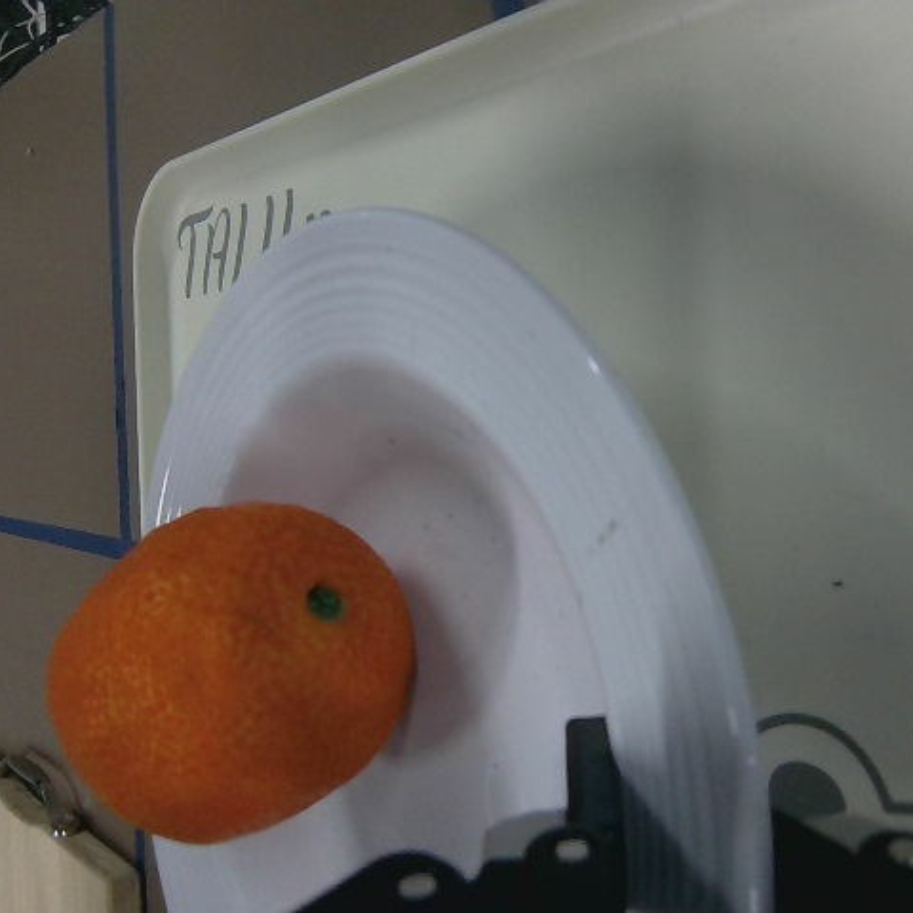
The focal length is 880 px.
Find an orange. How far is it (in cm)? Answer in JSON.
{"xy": [233, 670], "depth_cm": 16.3}
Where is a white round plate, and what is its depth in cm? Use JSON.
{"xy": [385, 379], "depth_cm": 16.6}
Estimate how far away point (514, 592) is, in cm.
17.7
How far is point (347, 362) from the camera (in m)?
0.17
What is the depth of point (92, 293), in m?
0.41
